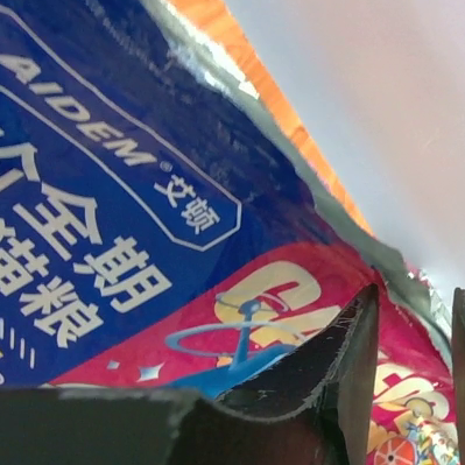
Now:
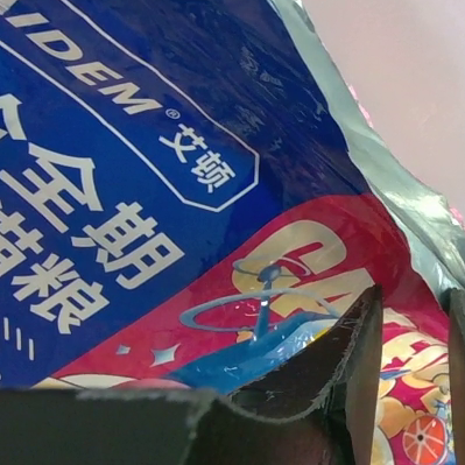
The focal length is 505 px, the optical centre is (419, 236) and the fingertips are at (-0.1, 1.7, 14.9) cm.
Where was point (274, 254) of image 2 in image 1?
[254, 290]
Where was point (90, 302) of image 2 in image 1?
[86, 321]
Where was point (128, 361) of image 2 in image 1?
[117, 375]
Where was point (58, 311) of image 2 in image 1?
[58, 327]
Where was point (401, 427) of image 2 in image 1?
[374, 446]
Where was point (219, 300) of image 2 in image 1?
[202, 327]
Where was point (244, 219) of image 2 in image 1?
[226, 258]
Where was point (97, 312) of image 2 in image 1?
[92, 330]
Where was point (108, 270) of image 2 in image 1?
[104, 295]
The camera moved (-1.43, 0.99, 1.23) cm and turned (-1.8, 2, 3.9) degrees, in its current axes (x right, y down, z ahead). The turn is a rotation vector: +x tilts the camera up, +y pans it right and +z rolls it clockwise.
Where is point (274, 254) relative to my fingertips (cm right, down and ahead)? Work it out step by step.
In image 1: (254, 290)
Lens distortion: small
Corrected for the turn = (254, 290) rotated by (1.8, -2, -3.9) degrees = (238, 286)
Disparity in x = 238 − 274 = -36 px
Pixels from centre = 238 − 419 = -181 px
Depth = (focal length × move right − pixels from centre × move ahead) / disparity = (505 × (-1.43) − (-181) × 1.23) / (-36) = (-722.15 − (-222.63)) / (-36) = -499.52 / (-36) = 13.9 cm
Right of the camera = (x − centre x) × depth / focal length = (274 − 419) × 13.9 / 505 = -4.0 cm
Down from the camera = (y − centre y) × depth / focal length = (254 − 236) × 13.9 / 505 = 0.5 cm
Offset = (right, down, depth) − fingertips = (-4.0, 0.5, 13.9) − (-0.1, 1.7, 14.9) = (-3.9, -1.2, -1.0) cm
Between the fingers? maybe
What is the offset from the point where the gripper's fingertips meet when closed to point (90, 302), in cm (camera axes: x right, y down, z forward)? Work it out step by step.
In image 1: (86, 321)
Lens distortion: small
Corrected for the turn = (86, 321) rotated by (1.8, -2, -3.9) degrees = (68, 330)
Disparity in y = 330 − 302 = 28 px
Pixels from centre = 330 − 236 = 94 px
Depth = (focal length × move down − pixels from centre × move ahead) / disparity = (505 × 0.99 − 94 × 1.23) / 28 = (499.95 − 115.62) / 28 = 384.33 / 28 = 13.7 cm
Right of the camera = (x − centre x) × depth / focal length = (90 − 419) × 13.7 / 505 = -8.9 cm
Down from the camera = (y − centre y) × depth / focal length = (302 − 236) × 13.7 / 505 = 1.8 cm
Offset = (right, down, depth) − fingertips = (-8.9, 1.8, 13.7) − (-0.1, 1.7, 14.9) = (-8.8, 0.1, -1.2) cm
Between the fingers? no
